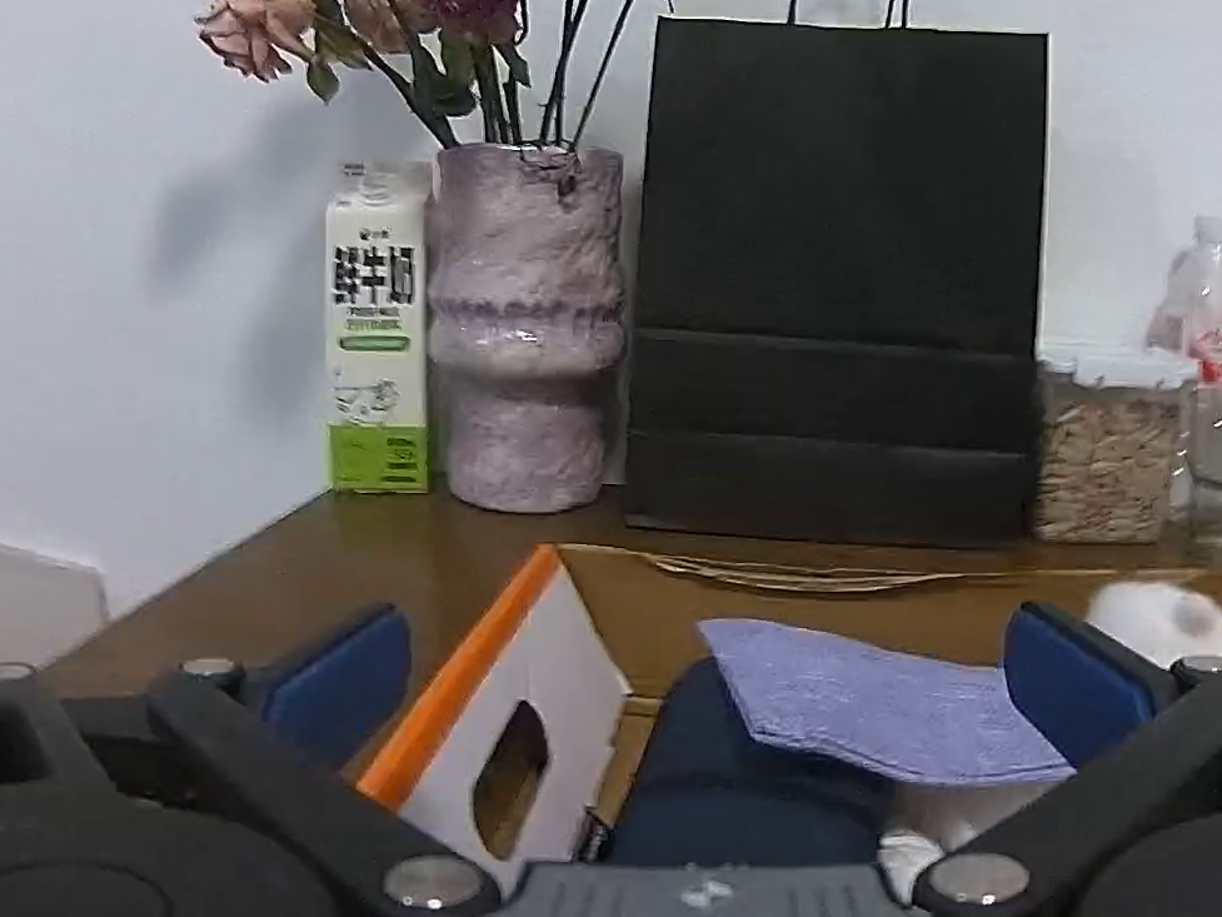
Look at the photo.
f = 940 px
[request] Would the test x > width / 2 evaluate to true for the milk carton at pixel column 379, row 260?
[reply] No.
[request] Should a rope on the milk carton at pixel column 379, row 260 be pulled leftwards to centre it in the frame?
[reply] No.
